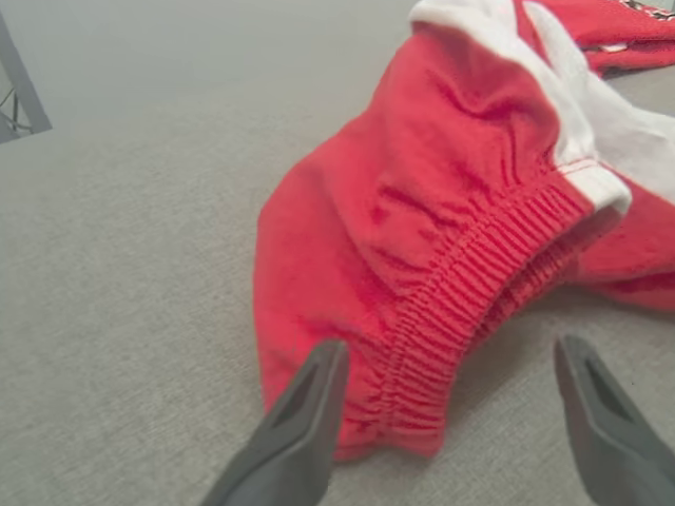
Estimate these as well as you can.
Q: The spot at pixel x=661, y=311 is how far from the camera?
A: about 19 centimeters
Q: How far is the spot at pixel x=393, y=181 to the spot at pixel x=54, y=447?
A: about 13 centimeters
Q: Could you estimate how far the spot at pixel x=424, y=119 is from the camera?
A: about 14 centimeters
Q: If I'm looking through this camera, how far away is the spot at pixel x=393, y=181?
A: about 14 centimeters
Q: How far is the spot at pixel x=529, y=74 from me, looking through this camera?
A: about 14 centimeters
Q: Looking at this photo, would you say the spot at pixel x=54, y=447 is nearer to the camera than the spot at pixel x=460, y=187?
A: no
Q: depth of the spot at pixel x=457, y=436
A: about 16 centimeters
